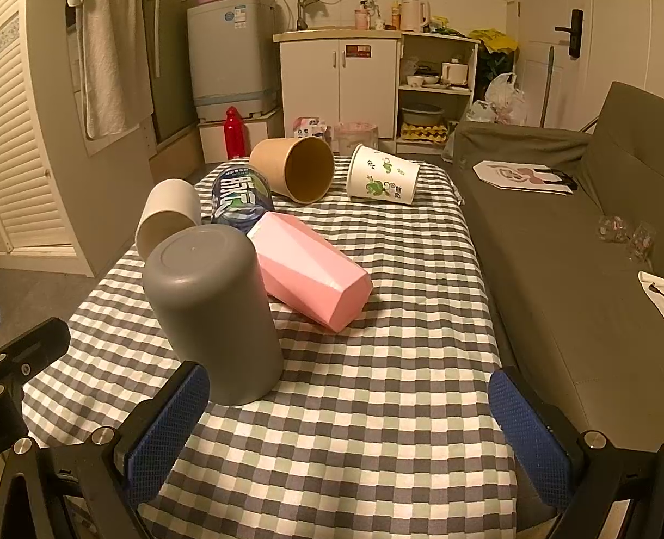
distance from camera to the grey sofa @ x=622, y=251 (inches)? 25.5
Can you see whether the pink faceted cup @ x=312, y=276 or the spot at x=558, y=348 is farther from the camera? spot at x=558, y=348
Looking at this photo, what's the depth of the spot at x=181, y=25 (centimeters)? 149.7
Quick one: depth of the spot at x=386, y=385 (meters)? 0.215
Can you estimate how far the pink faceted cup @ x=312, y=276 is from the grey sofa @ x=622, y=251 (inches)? 35.1
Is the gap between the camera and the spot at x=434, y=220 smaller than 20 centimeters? No.
